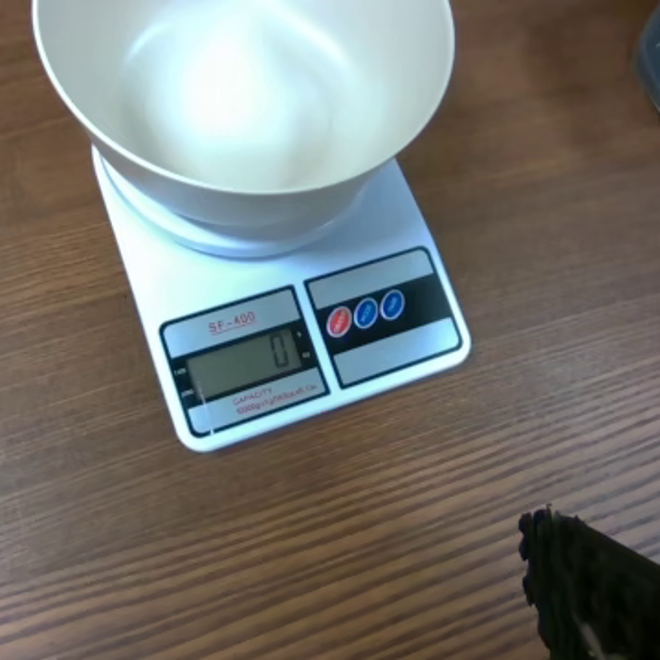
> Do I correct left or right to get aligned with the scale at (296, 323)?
Right, no doubt.
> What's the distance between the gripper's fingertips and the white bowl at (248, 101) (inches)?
9.8 in, roughly.
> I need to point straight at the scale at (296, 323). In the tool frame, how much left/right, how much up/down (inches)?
Move the gripper 0.6 in right and 2.0 in down.
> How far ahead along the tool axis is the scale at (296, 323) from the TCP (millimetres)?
Around 187 mm to go.
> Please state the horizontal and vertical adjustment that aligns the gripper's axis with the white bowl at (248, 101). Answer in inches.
Shift 0.3 in left and 1.8 in up.
